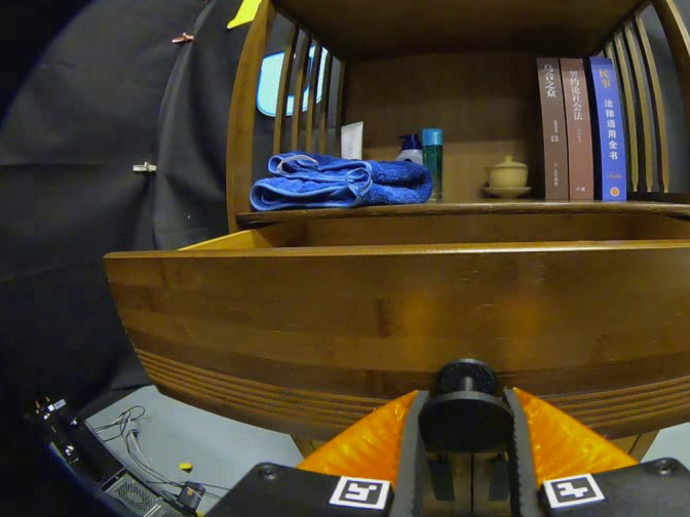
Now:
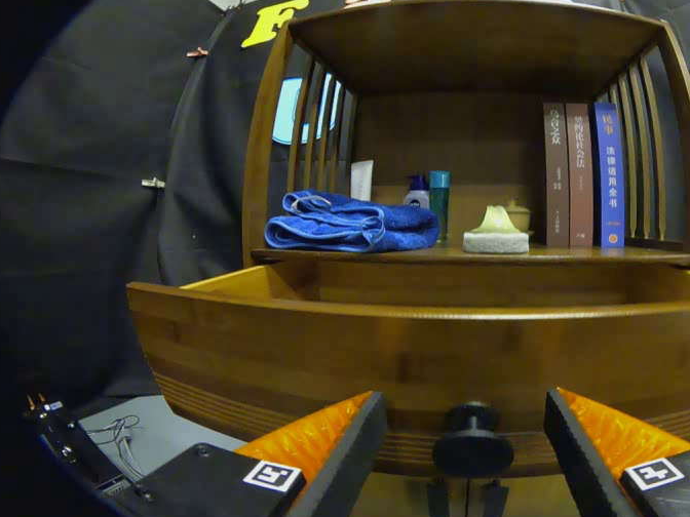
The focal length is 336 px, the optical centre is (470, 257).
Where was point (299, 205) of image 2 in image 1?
[284, 166]
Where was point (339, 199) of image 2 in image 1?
[327, 159]
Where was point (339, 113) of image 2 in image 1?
[326, 81]
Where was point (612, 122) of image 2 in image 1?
[609, 76]
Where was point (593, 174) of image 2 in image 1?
[592, 127]
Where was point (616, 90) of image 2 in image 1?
[612, 47]
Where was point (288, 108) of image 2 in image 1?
[272, 77]
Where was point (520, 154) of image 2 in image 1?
[515, 112]
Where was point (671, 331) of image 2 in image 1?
[689, 271]
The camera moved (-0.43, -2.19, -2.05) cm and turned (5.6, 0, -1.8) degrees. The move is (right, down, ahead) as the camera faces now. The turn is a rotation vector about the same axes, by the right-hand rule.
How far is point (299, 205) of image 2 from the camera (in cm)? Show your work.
Same point in image 1: (284, 166)
Lens distortion: too large to triangulate
Depth by eye: about 38.4 cm
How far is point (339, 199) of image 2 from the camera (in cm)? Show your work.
Same point in image 1: (327, 159)
Lens distortion: too large to triangulate
Depth by eye: about 45.1 cm
